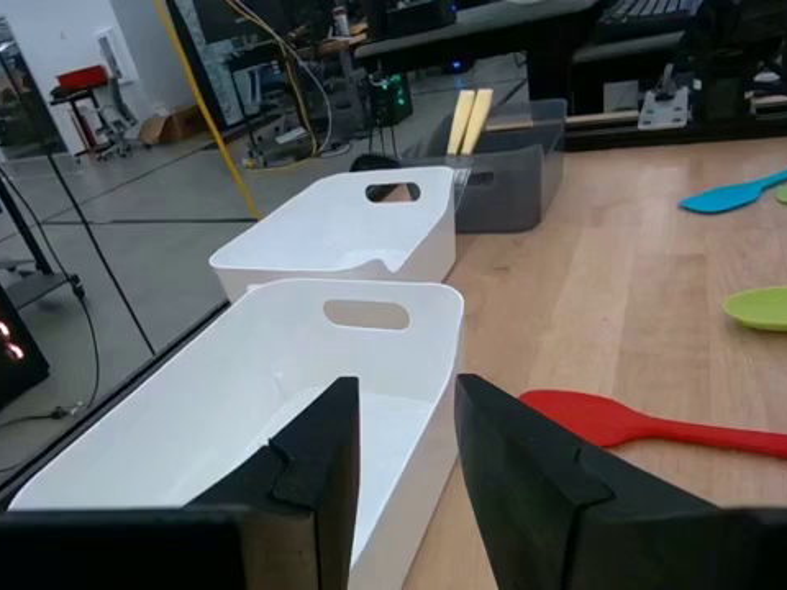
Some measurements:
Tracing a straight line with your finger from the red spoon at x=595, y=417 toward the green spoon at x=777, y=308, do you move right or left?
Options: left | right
right
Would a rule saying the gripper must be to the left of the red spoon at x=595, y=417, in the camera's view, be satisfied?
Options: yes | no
yes
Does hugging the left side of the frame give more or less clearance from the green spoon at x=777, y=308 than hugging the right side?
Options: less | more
more
